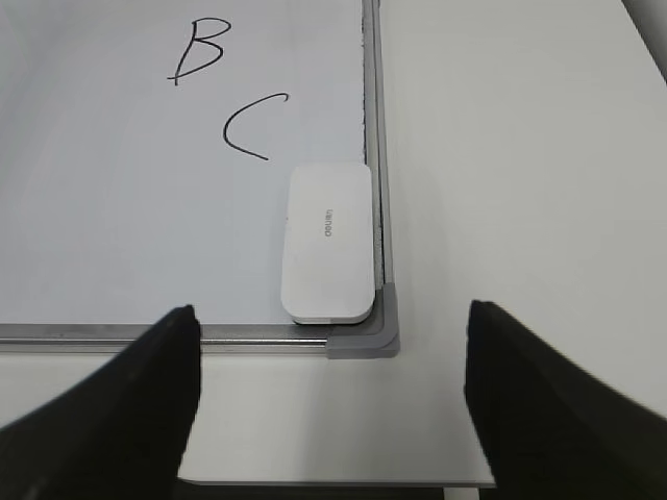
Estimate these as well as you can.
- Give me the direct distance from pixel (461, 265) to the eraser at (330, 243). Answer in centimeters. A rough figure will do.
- About 10 centimeters.
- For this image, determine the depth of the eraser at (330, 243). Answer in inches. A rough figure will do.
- About 14 inches.
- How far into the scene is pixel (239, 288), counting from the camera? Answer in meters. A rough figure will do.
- About 0.36 meters.
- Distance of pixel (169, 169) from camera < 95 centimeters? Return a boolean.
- True
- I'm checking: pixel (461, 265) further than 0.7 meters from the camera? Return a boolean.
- False
